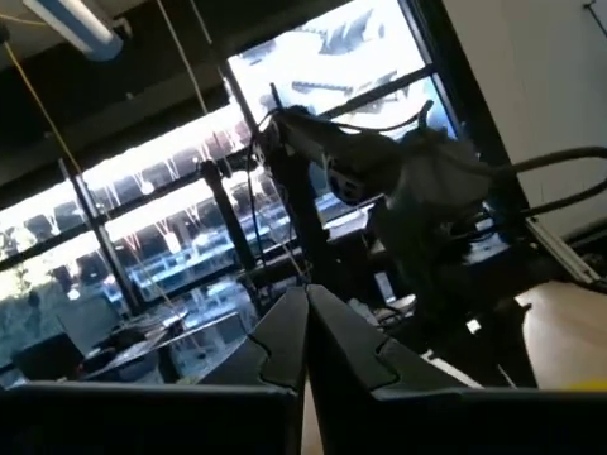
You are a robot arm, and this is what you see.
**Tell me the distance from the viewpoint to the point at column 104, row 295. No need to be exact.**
327 centimetres

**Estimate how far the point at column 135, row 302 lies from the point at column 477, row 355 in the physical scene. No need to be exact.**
336 centimetres

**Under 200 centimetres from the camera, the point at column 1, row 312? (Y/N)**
N

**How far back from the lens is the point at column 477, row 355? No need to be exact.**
37 centimetres

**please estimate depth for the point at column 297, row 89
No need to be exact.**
341 centimetres

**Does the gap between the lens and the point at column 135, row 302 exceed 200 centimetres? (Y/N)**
Y

